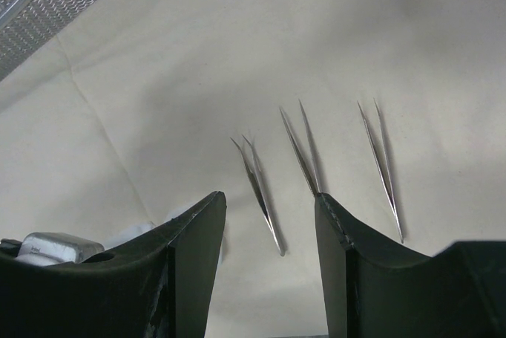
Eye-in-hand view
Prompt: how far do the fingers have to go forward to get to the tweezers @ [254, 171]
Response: Still 0.094 meters.

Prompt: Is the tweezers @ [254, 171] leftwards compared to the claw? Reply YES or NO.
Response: YES

